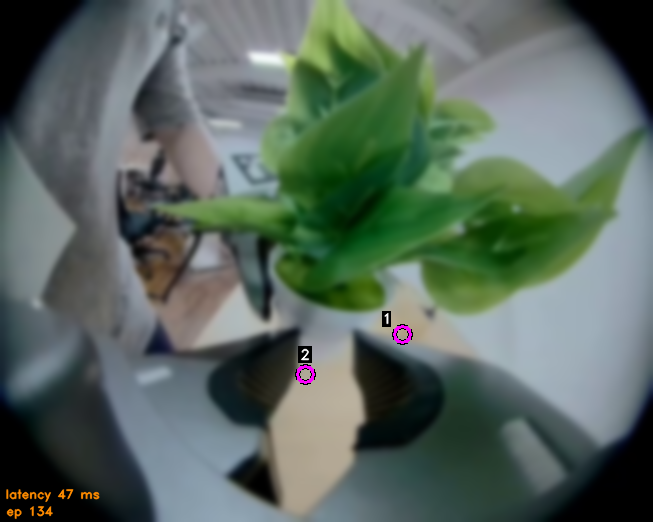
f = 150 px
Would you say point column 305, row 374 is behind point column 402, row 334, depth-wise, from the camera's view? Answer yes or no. No
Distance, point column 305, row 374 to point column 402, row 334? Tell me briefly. approx 309 millimeters
